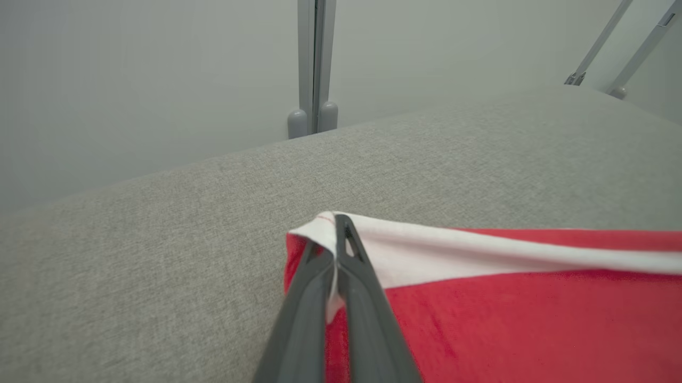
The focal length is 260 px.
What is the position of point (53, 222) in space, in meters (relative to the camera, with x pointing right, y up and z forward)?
(-0.173, -0.022, 0.150)

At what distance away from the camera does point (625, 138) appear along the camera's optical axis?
29.0cm

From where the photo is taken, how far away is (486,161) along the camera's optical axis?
0.721 feet

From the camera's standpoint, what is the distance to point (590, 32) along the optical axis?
2.343ft

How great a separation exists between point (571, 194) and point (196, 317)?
0.846 ft

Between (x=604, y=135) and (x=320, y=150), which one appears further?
(x=604, y=135)

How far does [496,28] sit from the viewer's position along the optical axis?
0.587 meters

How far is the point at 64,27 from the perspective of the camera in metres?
0.269

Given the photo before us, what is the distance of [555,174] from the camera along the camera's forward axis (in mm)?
215

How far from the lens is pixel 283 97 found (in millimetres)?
467

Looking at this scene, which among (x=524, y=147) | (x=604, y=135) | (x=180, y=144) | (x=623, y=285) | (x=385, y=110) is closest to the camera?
(x=623, y=285)

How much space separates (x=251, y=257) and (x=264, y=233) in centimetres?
1.6

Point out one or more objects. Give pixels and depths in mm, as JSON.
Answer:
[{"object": "grey metal post", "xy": [308, 64], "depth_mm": 453}]

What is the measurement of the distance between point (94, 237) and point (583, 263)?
264 millimetres

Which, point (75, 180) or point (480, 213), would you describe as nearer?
point (480, 213)

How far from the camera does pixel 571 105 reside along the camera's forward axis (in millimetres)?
353

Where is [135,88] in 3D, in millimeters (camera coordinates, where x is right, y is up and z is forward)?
(-274, 131, 344)

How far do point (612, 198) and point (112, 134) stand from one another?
0.572 m
